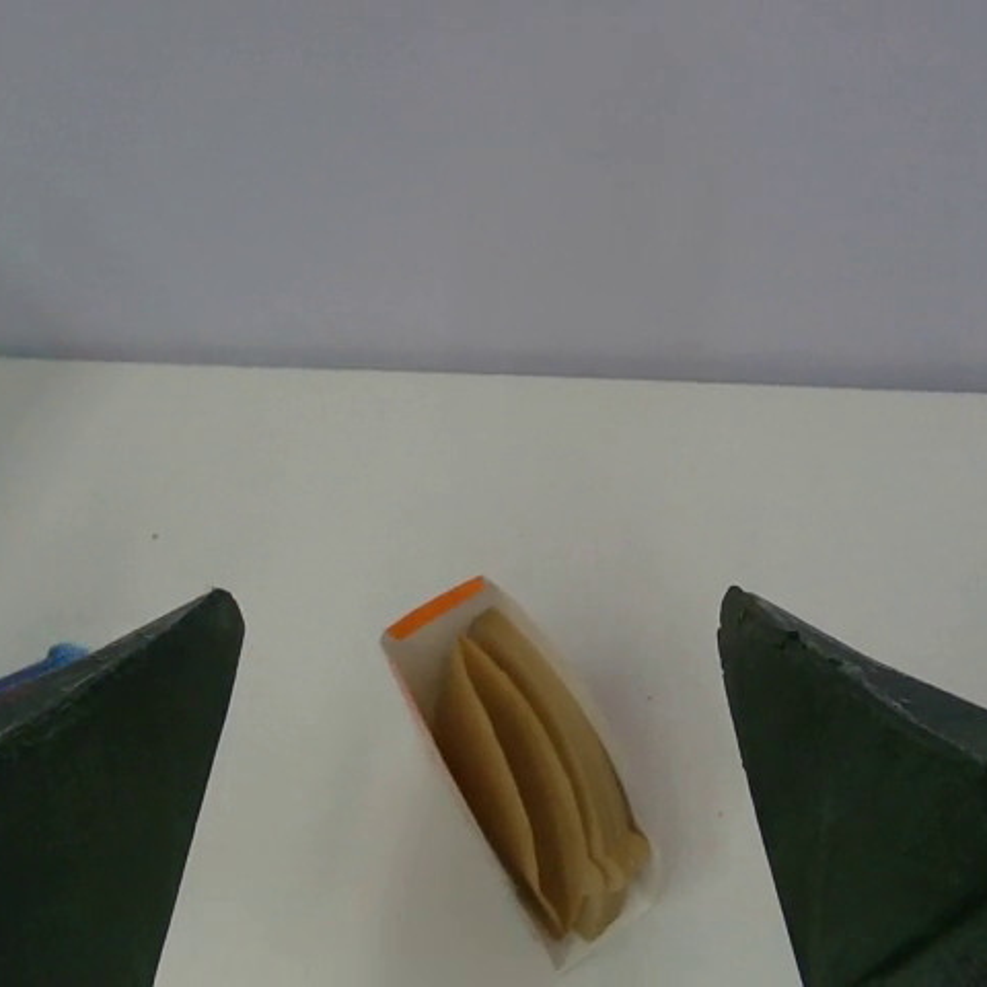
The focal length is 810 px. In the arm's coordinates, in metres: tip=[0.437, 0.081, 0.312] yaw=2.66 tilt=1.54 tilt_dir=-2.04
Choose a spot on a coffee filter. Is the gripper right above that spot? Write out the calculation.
Coffee filter: pixel (531, 792)
Going straight down, the gripper lands at: (587, 910)
Offset right in the picture ≈ -0.018 m
Offset up in the picture ≈ 0.038 m
Picture right, in the arm's axes = (cos(yaw), sin(yaw)) = (cos(2.66), sin(2.66)) = (-0.886, 0.463)
Picture up, in the arm's axes = (-sin(yaw), cos(yaw)) = (-0.463, -0.886)
Move = offset right × picture right + offset up × picture up = -0.018 × (-0.886, 0.463) + 0.038 × (-0.463, -0.886) = (-0.002, -0.042) m
Goal = tip + move = (0.437, 0.081) + (-0.002, -0.042) = (0.435, 0.039) m
Distance to move = √((-0.002)² + (-0.042)²) = 0.042 m
Lined up (within 0.02 m)? 0.042 ≥ 0.02, so no
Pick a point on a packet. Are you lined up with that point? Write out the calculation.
Packet: pixel (439, 609)
Going straight down, the gripper lands at: (587, 910)
Offset right in the picture ≈ -0.046 m
Offset up in the picture ≈ 0.093 m
Picture right, in the arm's axes = (cos(yaw), sin(yaw)) = (cos(2.66), sin(2.66)) = (-0.886, 0.463)
Picture up, in the arm's axes = (-sin(yaw), cos(yaw)) = (-0.463, -0.886)
Move = offset right × picture right + offset up × picture up = -0.046 × (-0.886, 0.463) + 0.093 × (-0.463, -0.886) = (-0.002, -0.104) m
Goal = tip + move = (0.437, 0.081) + (-0.002, -0.104) = (0.435, -0.023) m
Distance to move = √((-0.002)² + (-0.104)²) = 0.104 m
Lined up (within 0.02 m)? 0.104 ≥ 0.02, so no
